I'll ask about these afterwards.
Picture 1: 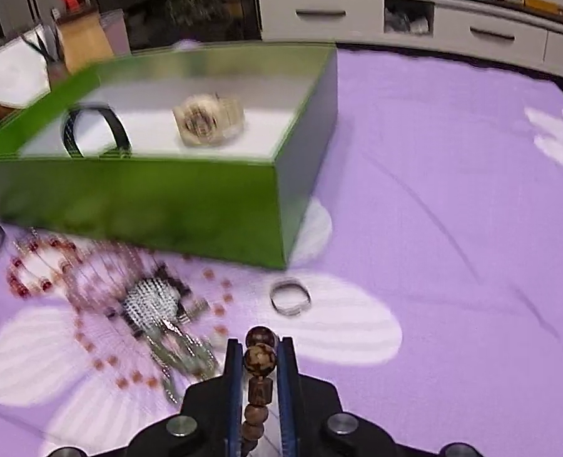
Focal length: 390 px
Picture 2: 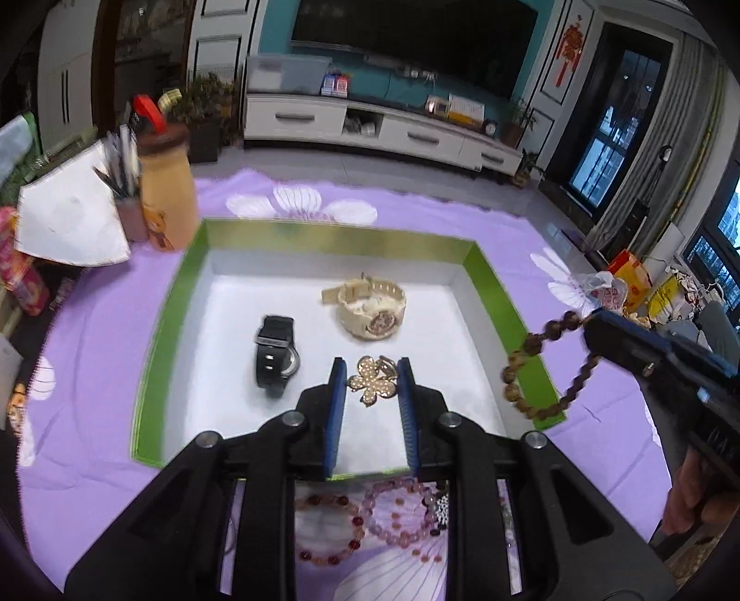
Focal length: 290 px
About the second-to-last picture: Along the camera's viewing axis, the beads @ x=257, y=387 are 116 millimeters out.
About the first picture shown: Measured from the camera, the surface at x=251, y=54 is 339 millimeters away.
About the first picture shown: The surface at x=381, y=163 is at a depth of 301 millimeters.
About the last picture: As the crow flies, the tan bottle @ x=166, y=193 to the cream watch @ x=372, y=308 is 248 millimeters.
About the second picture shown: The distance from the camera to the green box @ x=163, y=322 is 146 millimeters.
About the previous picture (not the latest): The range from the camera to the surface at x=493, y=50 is 1535 millimeters.
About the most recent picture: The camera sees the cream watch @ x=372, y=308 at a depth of 239 millimeters.
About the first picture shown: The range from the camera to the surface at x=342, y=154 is 312 millimeters.
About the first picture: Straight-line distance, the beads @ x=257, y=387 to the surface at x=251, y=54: 311 millimeters.
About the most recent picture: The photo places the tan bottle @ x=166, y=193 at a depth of 231 millimeters.
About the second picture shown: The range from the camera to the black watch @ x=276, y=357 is 165 millimeters.
